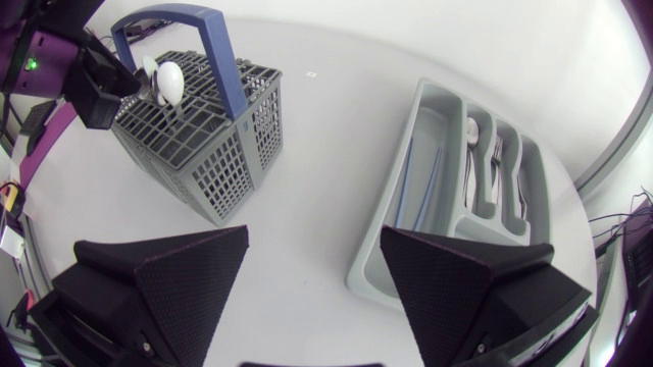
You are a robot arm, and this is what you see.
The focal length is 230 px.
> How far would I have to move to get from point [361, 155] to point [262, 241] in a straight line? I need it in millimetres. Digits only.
175
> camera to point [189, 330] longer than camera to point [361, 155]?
No
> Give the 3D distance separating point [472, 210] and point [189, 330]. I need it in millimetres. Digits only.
335
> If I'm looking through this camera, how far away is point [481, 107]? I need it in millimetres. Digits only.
328
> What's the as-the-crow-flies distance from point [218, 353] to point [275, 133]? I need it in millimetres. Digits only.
258
